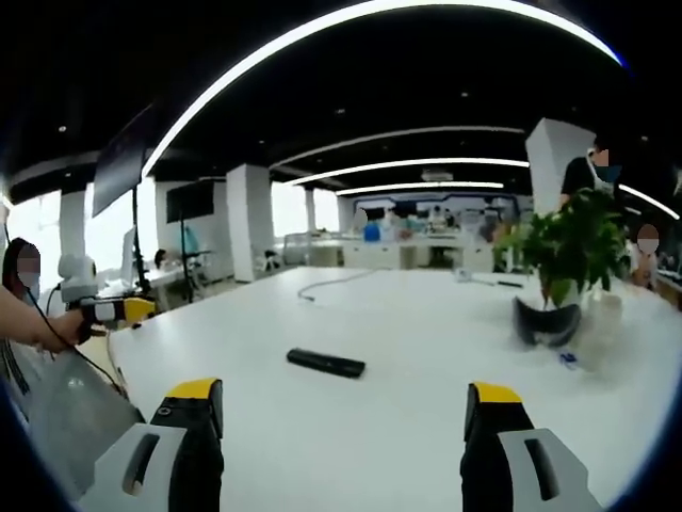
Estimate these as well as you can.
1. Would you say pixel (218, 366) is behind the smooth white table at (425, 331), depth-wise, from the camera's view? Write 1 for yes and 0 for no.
0
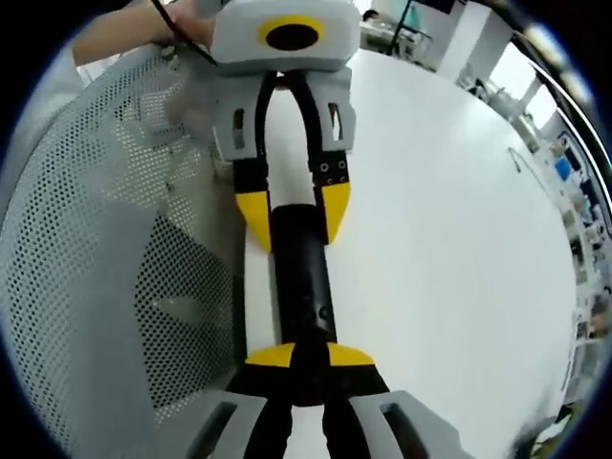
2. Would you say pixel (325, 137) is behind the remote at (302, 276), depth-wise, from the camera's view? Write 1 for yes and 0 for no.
0
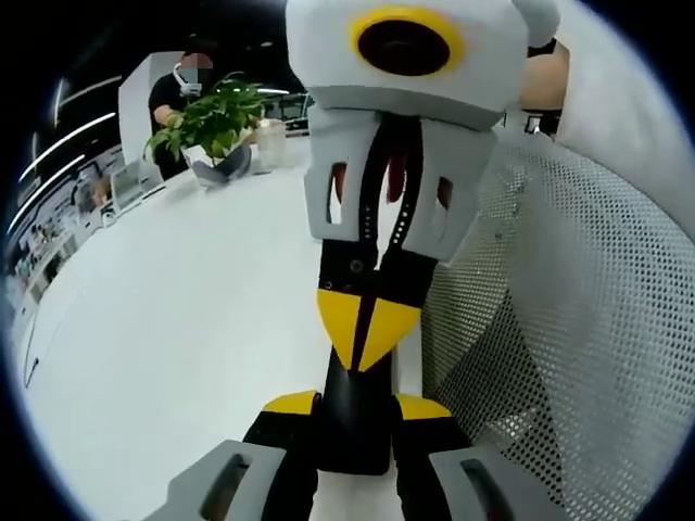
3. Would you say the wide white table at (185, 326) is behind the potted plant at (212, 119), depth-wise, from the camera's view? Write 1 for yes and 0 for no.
0
